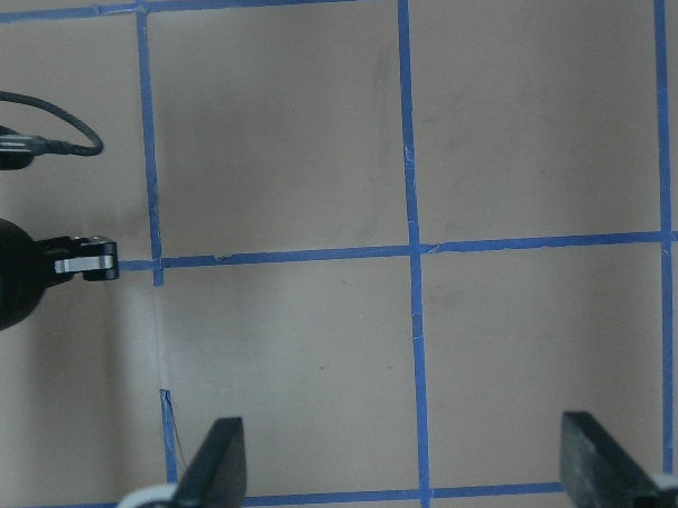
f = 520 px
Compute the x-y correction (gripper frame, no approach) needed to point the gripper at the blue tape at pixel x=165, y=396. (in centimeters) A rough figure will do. It's 20 cm to the left and 13 cm down.
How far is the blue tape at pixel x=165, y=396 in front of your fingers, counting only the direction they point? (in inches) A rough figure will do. 13 in from the fingertips.
